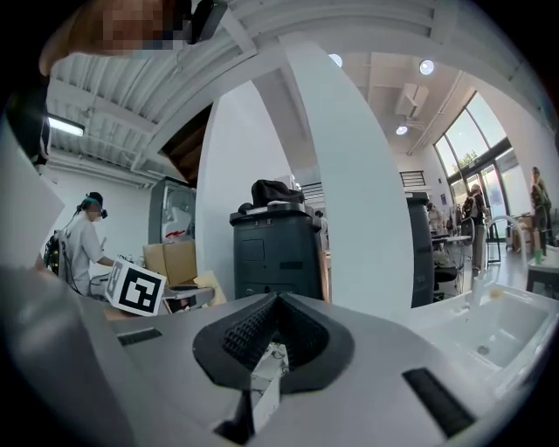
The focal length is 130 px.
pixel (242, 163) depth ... 1.3 meters
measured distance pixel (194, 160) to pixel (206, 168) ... 1.4 meters
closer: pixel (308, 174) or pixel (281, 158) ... pixel (281, 158)
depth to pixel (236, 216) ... 0.8 meters
